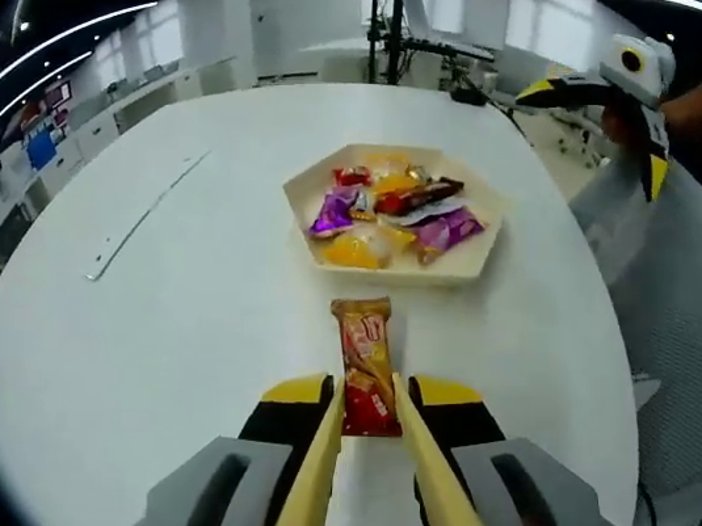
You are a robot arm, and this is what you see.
### Depth check: which is nearer the camera, the long white strip seen at 144,215 or point 587,362? Use a full sentence.
Of the long white strip seen at 144,215 and point 587,362, the lower depth value goes to point 587,362.

### Is the gap between the camera and the hexagonal tray seen at 458,260 smaller than 6 inches?
No

### Distance of the snack bar seen at 366,361 from the lens? Use a full sentence.
Looking through the camera, the snack bar seen at 366,361 is about 5.5 inches away.

### I need the depth offset of point 314,37 relative to point 420,424, please. Use a full sentence.
Point 314,37 is farther from the camera than point 420,424 by 124.1 inches.

### Point 156,167 — depth? Use a full sentence.
From where the picture was taken, point 156,167 is about 15.9 inches away.

### How much farther off is point 496,37 than point 131,196? Use a full sentence.
Compared with point 131,196, point 496,37 is farther from the lens by 90.9 inches.

